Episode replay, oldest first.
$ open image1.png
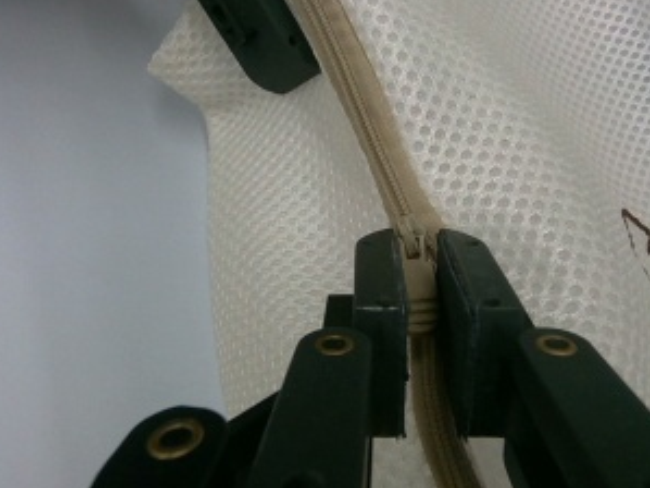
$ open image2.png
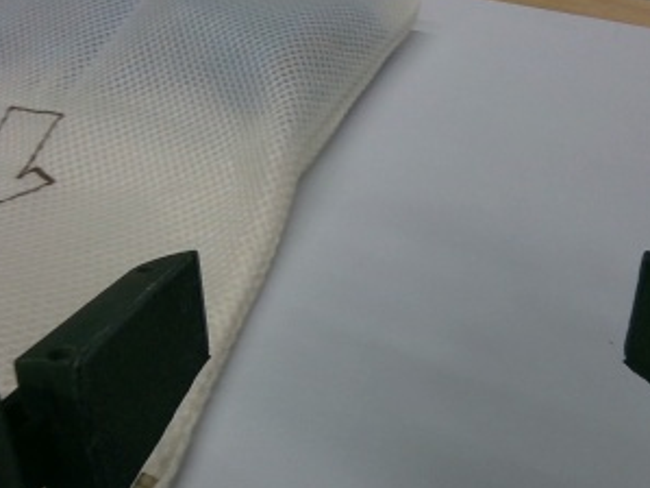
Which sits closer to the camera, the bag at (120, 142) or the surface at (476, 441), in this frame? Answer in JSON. {"value": "surface at (476, 441)"}
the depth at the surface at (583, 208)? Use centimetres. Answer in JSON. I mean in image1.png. {"value_cm": 11.9}
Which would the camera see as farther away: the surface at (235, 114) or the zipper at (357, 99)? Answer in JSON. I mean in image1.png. {"value": "surface at (235, 114)"}
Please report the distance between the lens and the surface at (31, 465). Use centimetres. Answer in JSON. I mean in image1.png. {"value_cm": 14.1}
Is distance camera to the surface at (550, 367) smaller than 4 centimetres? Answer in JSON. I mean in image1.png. {"value": false}
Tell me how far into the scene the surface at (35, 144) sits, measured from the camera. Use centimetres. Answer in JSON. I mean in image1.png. {"value_cm": 18.5}
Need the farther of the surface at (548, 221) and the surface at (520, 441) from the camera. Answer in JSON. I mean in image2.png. {"value": "surface at (548, 221)"}
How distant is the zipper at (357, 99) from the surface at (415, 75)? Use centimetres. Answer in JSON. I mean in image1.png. {"value_cm": 2.1}
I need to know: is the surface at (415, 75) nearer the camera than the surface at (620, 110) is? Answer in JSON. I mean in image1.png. {"value": true}
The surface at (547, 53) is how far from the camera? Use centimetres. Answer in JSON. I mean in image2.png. {"value_cm": 27.8}
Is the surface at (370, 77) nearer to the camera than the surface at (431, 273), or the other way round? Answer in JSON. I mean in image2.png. {"value": "surface at (431, 273)"}
